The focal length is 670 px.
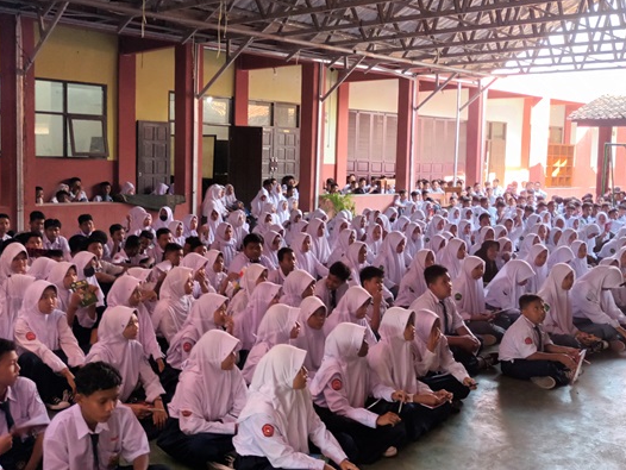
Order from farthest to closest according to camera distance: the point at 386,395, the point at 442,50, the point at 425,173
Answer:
the point at 425,173 > the point at 442,50 > the point at 386,395

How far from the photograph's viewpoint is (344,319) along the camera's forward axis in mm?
5581

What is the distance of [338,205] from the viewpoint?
15553 mm

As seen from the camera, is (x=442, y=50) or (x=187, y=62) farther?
(x=442, y=50)

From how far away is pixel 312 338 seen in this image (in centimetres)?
534

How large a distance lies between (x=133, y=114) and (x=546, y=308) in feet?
36.4

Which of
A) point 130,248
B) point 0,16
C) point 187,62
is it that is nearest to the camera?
point 130,248

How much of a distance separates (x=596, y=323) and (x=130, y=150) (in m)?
10.7

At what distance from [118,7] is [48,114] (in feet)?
14.3

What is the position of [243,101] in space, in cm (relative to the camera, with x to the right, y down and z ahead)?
(-178, -341, 1692)

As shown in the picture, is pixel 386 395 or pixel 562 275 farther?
pixel 562 275

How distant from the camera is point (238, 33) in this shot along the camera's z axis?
12.4 metres

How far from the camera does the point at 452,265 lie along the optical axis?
873 centimetres

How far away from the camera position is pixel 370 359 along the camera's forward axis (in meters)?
4.88

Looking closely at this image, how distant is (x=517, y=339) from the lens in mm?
5945

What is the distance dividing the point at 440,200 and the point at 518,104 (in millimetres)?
9435

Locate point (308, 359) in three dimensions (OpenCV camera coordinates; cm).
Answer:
(-3, 98, 532)

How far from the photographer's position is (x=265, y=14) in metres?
11.6

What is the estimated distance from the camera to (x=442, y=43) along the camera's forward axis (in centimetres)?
1369

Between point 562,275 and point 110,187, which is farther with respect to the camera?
point 110,187

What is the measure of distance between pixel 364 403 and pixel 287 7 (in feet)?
29.5

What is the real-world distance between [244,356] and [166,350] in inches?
32.7

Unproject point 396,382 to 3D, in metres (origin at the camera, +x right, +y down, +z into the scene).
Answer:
(0.62, 1.08, 4.94)
